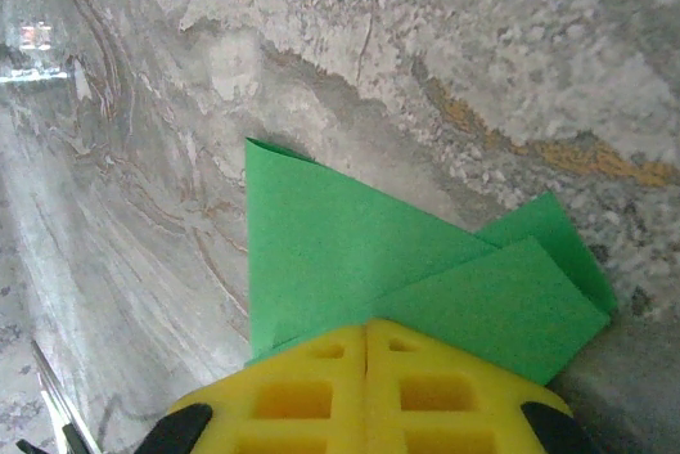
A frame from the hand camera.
<question>gripper-frame offset to the green paper @ (341, 254)?</question>
<answer>left 0.005m, then up 0.015m, then forward 0.009m</answer>
